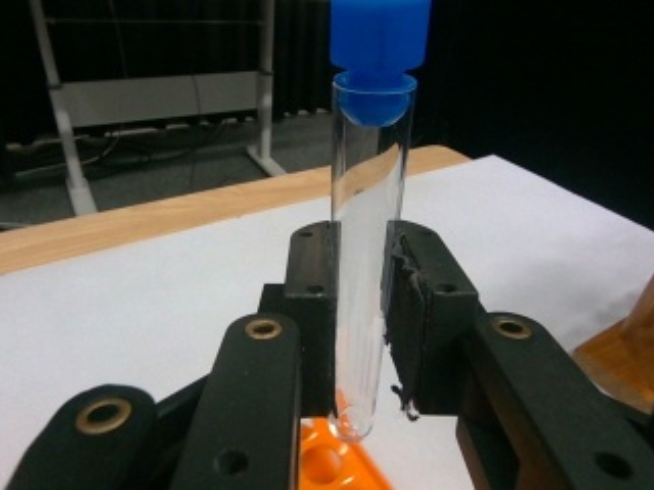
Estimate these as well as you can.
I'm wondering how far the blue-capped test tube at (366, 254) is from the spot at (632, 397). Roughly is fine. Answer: 302 mm
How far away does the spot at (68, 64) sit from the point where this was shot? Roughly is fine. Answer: 1613 mm
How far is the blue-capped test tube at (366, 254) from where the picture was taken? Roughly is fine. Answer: 78 mm
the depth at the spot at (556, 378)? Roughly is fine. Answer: 61 mm
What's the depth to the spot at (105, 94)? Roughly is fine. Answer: 1508 mm
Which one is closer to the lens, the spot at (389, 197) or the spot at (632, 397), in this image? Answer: the spot at (389, 197)
